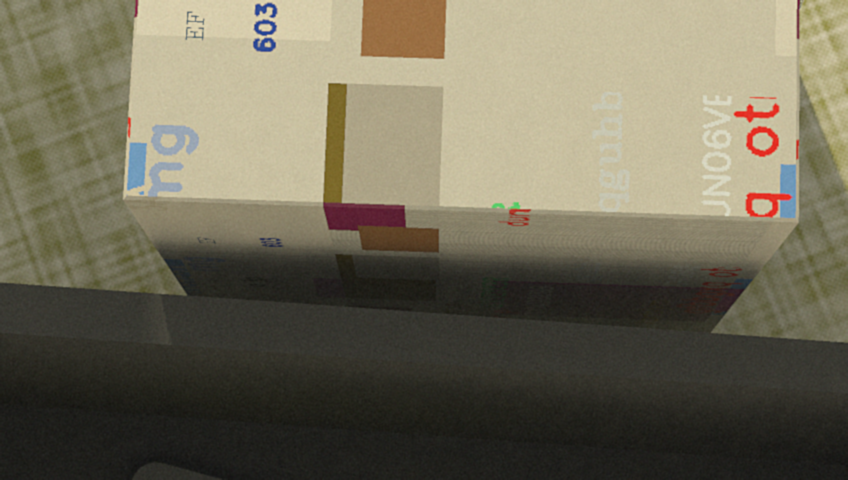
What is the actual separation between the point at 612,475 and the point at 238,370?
0.166 meters

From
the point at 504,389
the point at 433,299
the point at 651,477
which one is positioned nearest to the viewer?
the point at 504,389

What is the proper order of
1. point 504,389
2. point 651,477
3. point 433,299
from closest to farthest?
point 504,389
point 433,299
point 651,477

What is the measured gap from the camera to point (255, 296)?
0.629m

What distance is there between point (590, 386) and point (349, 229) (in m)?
0.077

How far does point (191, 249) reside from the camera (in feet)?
1.840

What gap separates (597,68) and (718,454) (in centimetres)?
22.3

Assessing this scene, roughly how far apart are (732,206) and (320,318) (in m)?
0.105

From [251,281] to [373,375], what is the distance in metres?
0.054

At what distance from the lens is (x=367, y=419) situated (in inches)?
26.44

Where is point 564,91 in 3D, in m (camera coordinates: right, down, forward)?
(0.032, -0.033, 0.507)

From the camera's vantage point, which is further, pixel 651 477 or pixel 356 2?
pixel 651 477

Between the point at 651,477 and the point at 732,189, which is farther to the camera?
the point at 651,477

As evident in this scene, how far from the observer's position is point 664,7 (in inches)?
20.08

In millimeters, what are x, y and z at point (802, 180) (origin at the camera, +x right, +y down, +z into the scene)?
(121, -19, 721)

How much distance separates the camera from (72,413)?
0.705 m

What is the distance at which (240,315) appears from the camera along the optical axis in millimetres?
542

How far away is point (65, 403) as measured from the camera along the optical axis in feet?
2.263

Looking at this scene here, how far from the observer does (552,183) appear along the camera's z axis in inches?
19.79

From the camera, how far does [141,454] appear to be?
0.703 metres

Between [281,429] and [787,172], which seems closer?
[787,172]

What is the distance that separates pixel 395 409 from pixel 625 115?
16.4 cm

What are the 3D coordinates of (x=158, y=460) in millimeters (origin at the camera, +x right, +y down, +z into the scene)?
(-82, 68, 695)
